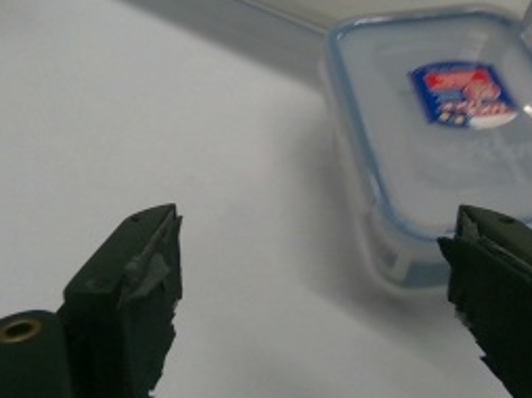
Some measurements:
Input: Is the red-and-blue label @ (x=466, y=97) closer to the image's right edge than to its left edge?
Output: yes
Input: Cutting the print down the middle and keeping only the right piece, would you still have most of the red-and-blue label @ (x=466, y=97)?
Output: yes
